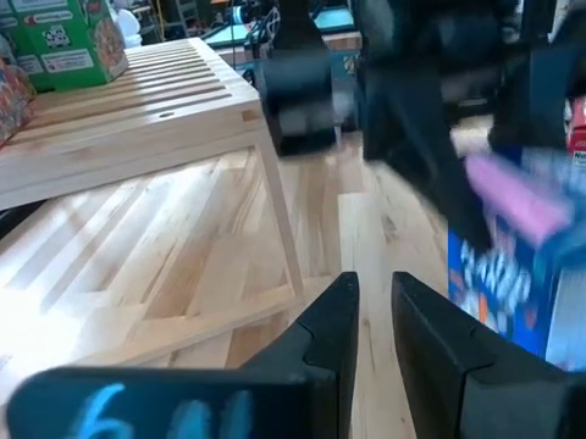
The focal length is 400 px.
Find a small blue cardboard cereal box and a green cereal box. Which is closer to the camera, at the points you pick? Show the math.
Small blue cardboard cereal box: at (558, 290), depth ≈ 11.1 cm
Green cereal box: at (70, 28), depth ≈ 30.2 cm
Compare the depths: 11.1 < 30.2
Closer: small blue cardboard cereal box
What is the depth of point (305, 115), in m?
0.184
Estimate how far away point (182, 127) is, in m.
0.224
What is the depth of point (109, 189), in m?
0.548
